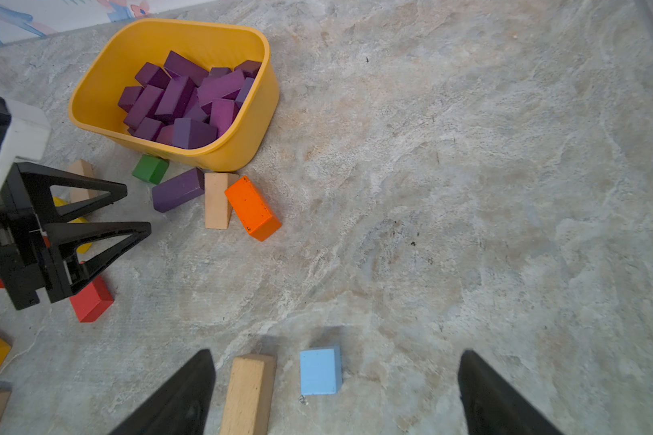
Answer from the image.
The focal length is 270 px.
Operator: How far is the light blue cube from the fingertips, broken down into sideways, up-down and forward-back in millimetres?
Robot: 20 left, 137 down, 93 forward
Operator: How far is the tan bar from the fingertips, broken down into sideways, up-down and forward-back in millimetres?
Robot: 85 left, 160 down, 82 forward
